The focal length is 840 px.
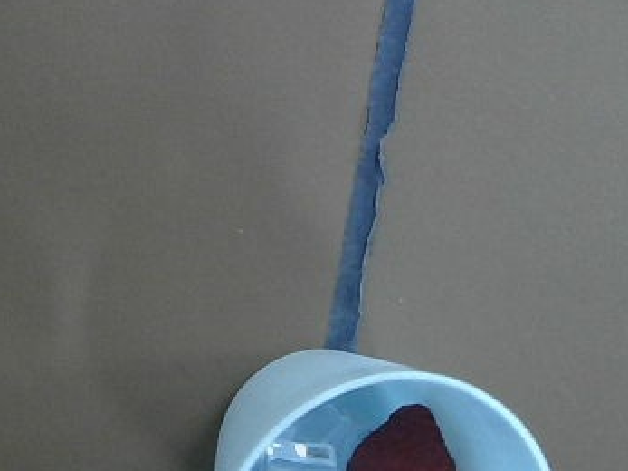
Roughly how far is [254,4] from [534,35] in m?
0.09

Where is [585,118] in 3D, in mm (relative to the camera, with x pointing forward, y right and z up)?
(272, 89, 38)

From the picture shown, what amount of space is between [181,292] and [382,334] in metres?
0.06

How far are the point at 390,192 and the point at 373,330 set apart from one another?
4.3 centimetres

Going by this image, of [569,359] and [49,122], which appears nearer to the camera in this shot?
[49,122]

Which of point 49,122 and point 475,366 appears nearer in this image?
point 49,122

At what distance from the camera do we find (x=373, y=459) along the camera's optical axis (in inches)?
9.52

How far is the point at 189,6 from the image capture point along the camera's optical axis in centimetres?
24.8

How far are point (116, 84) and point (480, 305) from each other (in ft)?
0.43

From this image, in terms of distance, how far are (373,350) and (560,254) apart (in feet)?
0.23

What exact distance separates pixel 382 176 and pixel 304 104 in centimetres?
3.3

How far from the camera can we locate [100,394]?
9.82 inches

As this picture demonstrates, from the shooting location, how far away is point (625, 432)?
0.918 feet

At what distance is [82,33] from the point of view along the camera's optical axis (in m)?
0.24

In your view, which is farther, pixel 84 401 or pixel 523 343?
pixel 523 343

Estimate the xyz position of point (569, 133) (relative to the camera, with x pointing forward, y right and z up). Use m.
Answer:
(0.271, 0.083, 0.033)

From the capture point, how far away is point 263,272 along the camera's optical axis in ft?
0.84

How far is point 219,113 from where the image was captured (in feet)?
0.82

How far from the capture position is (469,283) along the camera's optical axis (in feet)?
0.88

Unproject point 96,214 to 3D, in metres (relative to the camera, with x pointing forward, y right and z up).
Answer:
(0.247, -0.063, 0.006)

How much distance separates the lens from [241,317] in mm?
256
